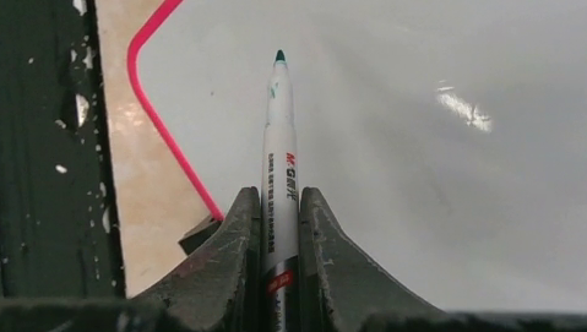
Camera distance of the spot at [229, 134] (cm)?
25.1 cm

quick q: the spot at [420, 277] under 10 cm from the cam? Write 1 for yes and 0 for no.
0

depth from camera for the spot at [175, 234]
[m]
0.312 m

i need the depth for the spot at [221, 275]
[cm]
8.5 cm

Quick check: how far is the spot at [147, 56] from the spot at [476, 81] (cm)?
16.1 cm

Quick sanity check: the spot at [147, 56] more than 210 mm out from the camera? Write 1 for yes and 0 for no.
1

